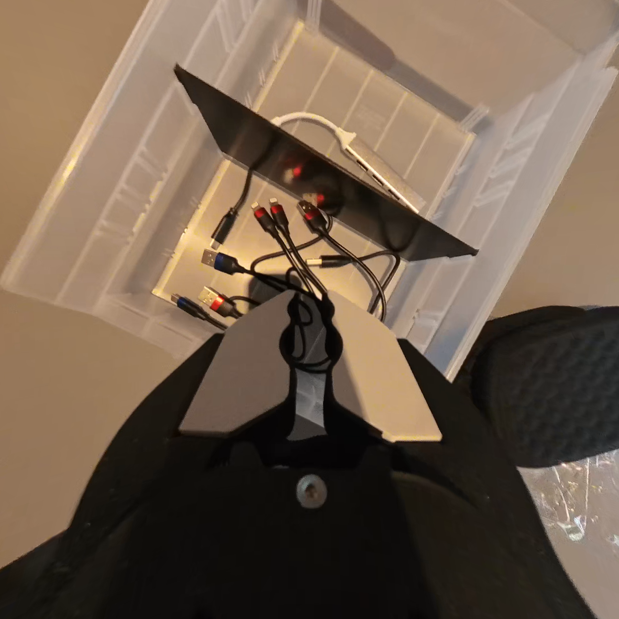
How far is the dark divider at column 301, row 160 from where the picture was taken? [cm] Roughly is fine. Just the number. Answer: 16
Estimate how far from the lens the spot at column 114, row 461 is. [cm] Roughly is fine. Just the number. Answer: 6
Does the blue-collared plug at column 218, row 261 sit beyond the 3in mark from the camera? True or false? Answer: true
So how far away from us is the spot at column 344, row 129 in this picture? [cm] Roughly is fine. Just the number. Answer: 23
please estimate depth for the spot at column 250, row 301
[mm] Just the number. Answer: 222
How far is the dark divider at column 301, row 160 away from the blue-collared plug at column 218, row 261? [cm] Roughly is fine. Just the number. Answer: 10
